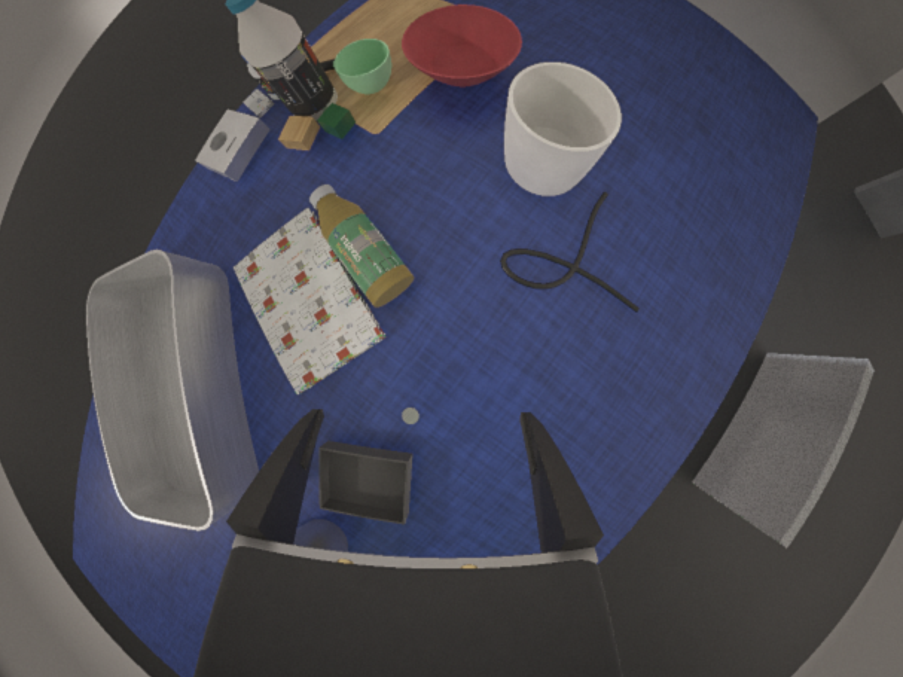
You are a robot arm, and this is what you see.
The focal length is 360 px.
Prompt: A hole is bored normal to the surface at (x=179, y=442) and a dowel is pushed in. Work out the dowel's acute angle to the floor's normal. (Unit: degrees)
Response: 0

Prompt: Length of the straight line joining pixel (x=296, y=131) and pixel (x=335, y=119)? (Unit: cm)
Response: 6

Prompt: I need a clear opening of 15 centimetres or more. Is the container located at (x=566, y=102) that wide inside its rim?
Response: No

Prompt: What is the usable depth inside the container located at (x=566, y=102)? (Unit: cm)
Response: 11

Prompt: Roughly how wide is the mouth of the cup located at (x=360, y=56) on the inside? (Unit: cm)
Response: 7

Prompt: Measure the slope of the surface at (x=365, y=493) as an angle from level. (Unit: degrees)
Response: 0

